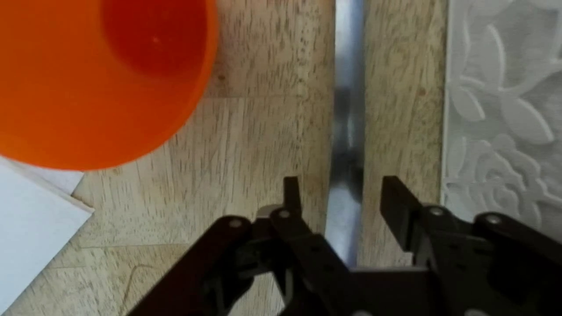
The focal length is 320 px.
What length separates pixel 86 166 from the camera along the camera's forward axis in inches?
3.30

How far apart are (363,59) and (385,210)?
77 mm

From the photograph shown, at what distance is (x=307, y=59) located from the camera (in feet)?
0.524

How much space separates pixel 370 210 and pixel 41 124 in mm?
163

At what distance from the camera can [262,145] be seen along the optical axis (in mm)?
174

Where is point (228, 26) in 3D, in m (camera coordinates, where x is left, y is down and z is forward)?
(0.026, -0.064, 0.152)

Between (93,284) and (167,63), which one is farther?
(93,284)

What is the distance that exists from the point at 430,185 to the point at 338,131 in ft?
0.226

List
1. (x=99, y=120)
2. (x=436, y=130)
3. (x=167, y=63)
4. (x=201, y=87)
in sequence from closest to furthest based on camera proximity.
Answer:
1. (x=201, y=87)
2. (x=99, y=120)
3. (x=167, y=63)
4. (x=436, y=130)

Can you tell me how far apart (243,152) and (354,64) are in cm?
7.2

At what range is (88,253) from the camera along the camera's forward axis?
0.628 ft

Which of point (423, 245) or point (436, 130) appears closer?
point (423, 245)

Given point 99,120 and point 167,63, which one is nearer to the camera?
point 99,120

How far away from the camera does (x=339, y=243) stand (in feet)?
0.591

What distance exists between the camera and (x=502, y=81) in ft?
0.416

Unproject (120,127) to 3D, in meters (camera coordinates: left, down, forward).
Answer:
(0.051, -0.010, 0.101)

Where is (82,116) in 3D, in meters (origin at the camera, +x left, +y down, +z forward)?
(0.064, -0.014, 0.103)

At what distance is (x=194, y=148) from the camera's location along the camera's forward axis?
172 millimetres

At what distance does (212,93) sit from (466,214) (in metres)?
0.143

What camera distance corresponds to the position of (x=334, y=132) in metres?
0.169

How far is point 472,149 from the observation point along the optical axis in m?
0.152

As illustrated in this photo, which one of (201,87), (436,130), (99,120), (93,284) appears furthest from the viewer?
(93,284)

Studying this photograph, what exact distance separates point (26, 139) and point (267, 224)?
8.0cm
